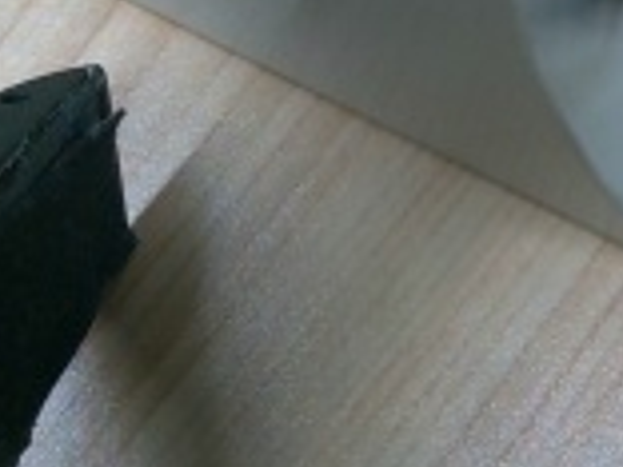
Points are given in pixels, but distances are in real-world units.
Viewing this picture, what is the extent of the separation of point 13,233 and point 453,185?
50 millimetres

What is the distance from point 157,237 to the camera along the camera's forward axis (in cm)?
10.4

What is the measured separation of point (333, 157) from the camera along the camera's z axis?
0.104 metres

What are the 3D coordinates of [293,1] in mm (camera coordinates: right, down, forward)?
(-2, -23, 84)

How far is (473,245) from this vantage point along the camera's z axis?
9.9cm

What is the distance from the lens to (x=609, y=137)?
8.7cm

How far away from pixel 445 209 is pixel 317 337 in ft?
0.068

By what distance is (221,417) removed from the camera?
0.317ft

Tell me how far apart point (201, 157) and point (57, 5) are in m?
0.030

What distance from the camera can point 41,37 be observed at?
114 mm

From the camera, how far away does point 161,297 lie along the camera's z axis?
10.1 cm

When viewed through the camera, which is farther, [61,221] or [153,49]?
[153,49]

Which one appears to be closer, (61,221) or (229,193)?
(61,221)

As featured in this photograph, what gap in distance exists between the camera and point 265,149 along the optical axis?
0.346 feet

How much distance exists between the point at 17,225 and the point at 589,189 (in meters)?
0.060

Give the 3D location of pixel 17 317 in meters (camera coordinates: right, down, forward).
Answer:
(-0.024, 0.007, 0.074)

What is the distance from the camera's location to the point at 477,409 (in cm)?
9.4

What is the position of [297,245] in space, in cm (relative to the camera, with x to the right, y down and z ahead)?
(-0.1, 0.1, 10.1)

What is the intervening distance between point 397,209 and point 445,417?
2.4cm
